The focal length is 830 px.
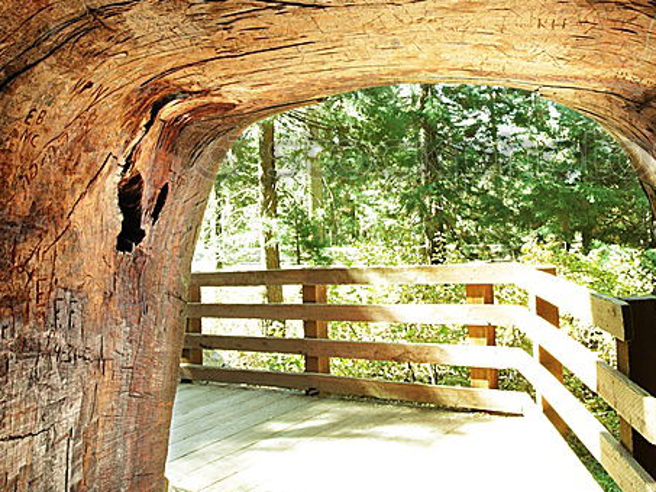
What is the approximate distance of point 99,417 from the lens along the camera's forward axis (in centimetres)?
209

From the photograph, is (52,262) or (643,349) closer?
(52,262)

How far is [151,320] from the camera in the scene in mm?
2371

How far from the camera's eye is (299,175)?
1286cm

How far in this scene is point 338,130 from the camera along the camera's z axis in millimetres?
10570

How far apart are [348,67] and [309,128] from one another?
8.44 meters

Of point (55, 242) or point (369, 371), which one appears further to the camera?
point (369, 371)

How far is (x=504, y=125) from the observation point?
1013 centimetres

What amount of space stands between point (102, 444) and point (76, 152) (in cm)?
72

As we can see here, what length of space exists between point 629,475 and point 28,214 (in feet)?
8.64

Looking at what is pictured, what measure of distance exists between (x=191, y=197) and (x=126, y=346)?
562mm

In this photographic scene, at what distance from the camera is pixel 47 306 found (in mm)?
1852

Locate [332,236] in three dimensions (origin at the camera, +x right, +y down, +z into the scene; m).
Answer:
(0.09, -0.16, 12.31)

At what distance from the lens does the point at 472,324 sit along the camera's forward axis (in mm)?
6449

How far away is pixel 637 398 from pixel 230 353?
38.6 feet

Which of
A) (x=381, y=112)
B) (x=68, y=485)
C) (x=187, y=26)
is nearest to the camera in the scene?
(x=187, y=26)

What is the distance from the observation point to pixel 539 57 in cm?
201

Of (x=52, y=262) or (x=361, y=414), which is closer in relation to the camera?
(x=52, y=262)

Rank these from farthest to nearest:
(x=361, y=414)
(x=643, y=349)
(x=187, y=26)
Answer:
(x=361, y=414) → (x=643, y=349) → (x=187, y=26)

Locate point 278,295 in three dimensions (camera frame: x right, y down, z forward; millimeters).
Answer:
(-649, 671, 11937)

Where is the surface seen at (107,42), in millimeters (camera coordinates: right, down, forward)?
(-406, -383, 1586)

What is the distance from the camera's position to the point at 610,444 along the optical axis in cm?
365

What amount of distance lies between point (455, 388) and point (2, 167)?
211 inches
